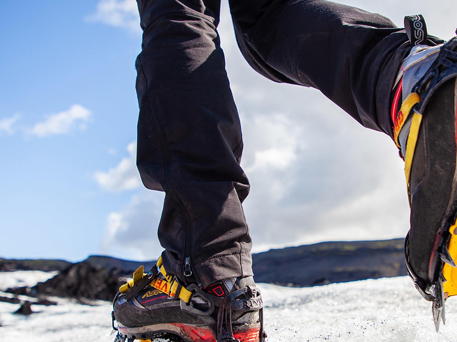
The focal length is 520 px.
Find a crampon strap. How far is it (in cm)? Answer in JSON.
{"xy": [158, 284], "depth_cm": 69.3}
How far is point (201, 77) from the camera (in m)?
0.617
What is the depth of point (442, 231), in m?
0.500
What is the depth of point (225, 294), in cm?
60.9
